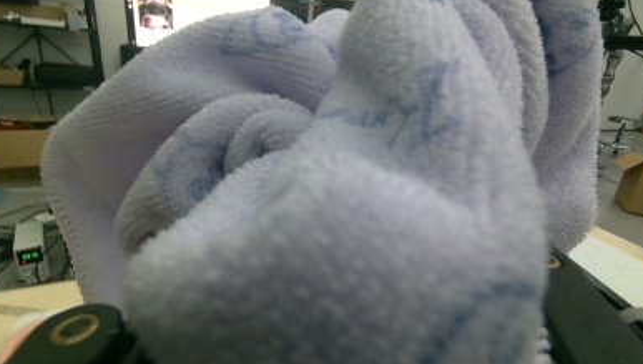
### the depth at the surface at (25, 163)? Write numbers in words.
Seven feet.

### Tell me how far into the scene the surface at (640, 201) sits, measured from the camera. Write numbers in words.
Eight feet.

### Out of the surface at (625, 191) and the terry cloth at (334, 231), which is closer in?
The terry cloth at (334, 231).

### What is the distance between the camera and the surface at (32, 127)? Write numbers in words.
Seven feet.

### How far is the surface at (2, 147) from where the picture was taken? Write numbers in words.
Six feet.

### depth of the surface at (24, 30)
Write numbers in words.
Eight feet.

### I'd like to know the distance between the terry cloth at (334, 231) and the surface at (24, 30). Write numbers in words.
Ten feet.

